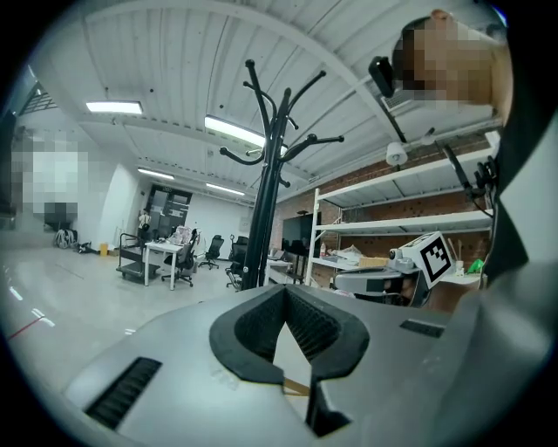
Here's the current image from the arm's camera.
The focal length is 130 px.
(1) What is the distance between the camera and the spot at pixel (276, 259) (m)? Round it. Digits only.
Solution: 3.03
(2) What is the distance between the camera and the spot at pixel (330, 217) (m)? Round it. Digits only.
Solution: 2.29
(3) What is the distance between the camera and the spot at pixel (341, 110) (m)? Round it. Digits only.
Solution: 1.31
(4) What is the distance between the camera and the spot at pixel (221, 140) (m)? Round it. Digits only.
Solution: 2.07
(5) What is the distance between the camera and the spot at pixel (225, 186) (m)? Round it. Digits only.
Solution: 3.97
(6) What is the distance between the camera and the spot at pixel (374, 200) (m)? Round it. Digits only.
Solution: 1.52
